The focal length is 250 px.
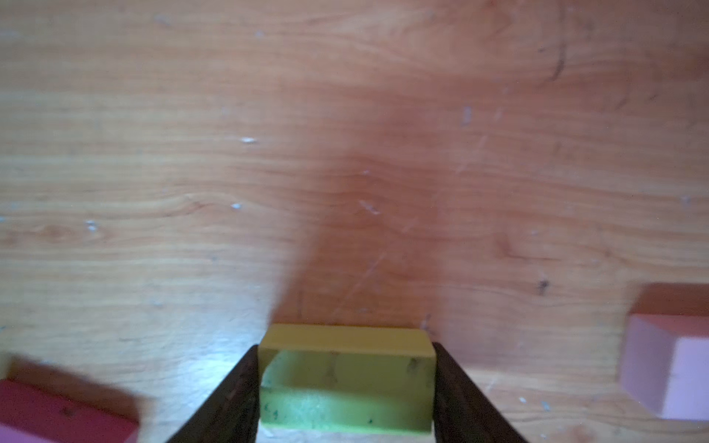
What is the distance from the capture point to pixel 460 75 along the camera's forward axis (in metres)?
0.09

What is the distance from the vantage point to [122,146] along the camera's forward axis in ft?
0.31

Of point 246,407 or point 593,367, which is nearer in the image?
point 246,407

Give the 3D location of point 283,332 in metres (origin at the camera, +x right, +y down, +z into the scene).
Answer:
(-0.024, 0.040, 0.092)

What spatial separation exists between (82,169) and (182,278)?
55 millimetres

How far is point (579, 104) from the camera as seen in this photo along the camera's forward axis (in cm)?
8.9

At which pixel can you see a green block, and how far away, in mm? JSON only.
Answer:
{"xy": [345, 387], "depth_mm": 82}

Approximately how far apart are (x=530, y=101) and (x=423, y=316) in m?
0.08

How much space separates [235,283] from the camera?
0.325 ft

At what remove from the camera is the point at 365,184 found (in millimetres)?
94

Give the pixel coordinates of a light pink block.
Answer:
[667, 367]

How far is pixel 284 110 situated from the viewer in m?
0.09

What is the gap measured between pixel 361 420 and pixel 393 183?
0.08 m

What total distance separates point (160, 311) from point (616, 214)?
180 mm

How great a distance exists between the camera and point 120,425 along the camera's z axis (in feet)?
0.33

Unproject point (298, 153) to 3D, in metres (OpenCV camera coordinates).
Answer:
(-0.019, -0.023, 0.094)

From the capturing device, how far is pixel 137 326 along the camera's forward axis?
0.10 meters

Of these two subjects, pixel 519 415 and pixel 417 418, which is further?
pixel 519 415
